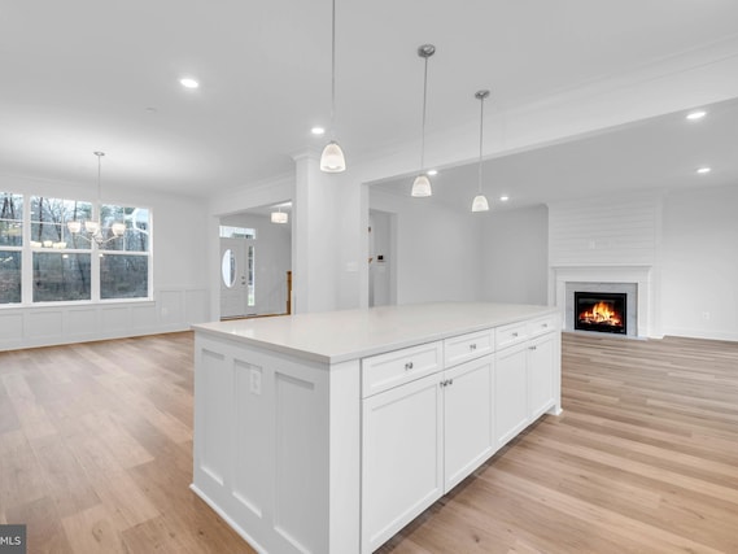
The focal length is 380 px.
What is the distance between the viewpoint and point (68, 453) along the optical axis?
2.44m

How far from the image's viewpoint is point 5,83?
2.94 metres

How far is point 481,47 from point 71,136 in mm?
4329

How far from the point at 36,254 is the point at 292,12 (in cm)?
603

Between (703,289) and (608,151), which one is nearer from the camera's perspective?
(608,151)

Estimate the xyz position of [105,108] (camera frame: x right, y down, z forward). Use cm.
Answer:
(-245, -157, 342)

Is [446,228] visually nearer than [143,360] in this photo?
No

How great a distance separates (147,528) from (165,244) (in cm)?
630

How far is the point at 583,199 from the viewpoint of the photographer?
7.48 metres

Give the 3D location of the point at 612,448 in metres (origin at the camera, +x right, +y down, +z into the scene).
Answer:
(1.68, 1.18, 2.71)

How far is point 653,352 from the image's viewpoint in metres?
5.77

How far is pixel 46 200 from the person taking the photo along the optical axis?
585 cm

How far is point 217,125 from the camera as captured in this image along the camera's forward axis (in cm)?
387

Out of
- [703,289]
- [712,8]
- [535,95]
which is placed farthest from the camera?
[703,289]

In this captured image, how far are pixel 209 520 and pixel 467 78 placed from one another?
3.39 metres

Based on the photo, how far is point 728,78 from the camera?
8.72 feet

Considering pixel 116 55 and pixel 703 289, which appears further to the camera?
pixel 703 289

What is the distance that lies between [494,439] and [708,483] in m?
1.20

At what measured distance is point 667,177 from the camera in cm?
589

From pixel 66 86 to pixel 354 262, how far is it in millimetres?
3204

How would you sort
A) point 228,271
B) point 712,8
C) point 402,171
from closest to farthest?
point 712,8
point 402,171
point 228,271

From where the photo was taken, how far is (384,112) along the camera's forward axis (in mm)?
3591

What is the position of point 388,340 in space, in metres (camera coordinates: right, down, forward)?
(0.08, 0.28, 1.67)
